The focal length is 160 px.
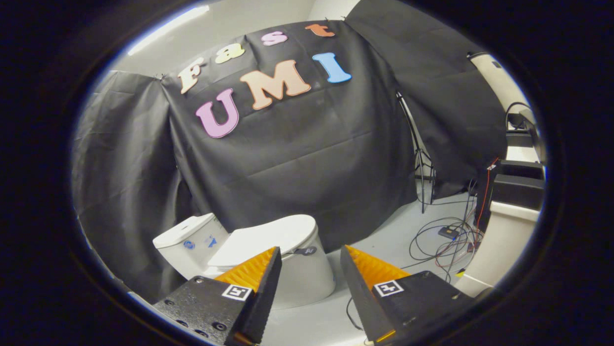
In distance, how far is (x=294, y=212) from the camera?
848mm

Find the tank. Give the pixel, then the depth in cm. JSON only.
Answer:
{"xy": [189, 241], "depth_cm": 33.7}

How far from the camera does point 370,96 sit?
744mm

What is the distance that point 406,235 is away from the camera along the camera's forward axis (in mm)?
621

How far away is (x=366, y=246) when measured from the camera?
67.9cm

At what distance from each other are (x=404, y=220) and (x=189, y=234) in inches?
39.72

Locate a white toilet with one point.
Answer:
(308, 278)

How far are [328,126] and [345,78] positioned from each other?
1.227 feet

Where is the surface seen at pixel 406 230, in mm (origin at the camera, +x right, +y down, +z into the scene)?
(514, 341, 658)

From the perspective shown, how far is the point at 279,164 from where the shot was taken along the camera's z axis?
831 mm

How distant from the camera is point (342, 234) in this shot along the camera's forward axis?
0.853 m

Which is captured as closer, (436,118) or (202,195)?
(436,118)

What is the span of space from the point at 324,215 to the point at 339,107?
68.5 centimetres

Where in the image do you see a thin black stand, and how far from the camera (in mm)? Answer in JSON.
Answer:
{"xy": [419, 159], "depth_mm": 845}

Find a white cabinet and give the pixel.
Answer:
(506,233)

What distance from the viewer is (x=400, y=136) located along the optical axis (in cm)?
83.1

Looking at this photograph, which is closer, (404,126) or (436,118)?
(436,118)

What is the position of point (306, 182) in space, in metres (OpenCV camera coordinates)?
(-0.001, 0.057, 0.830)

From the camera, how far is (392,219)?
0.827 m

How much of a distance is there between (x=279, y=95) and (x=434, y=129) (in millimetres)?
895
